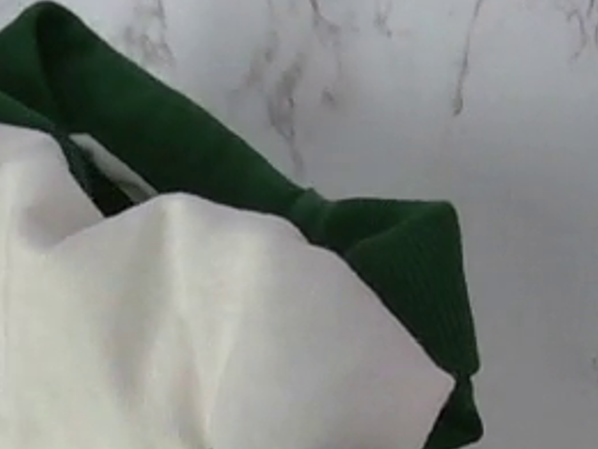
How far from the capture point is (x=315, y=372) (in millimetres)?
127

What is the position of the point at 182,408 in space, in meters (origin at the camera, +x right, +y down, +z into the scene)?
(-0.020, 0.031, 0.149)

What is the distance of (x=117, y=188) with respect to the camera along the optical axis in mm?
220

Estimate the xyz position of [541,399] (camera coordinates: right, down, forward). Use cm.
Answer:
(8.1, 5.9, 29.6)

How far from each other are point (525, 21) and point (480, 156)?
49 millimetres

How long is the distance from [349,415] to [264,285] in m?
0.026

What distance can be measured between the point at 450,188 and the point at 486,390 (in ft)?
0.240

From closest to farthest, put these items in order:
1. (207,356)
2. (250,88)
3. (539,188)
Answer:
(207,356) < (539,188) < (250,88)

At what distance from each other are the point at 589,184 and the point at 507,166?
0.096ft

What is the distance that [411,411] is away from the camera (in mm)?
129

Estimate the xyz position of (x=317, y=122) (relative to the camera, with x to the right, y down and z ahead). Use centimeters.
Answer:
(0.7, -3.9, 35.8)

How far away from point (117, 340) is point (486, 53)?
0.215 meters

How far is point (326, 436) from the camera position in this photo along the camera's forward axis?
0.400 feet

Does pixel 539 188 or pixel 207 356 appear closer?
pixel 207 356

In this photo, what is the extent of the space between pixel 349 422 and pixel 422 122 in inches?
8.90

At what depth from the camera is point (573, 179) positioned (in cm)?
30.7

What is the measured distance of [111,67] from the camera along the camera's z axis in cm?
24.6

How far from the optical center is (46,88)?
0.237 m

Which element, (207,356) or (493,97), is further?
(493,97)

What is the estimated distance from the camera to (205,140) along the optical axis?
23.2 centimetres

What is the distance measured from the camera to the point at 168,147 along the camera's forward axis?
232 millimetres

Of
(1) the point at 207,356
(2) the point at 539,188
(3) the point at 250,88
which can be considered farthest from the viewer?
(3) the point at 250,88
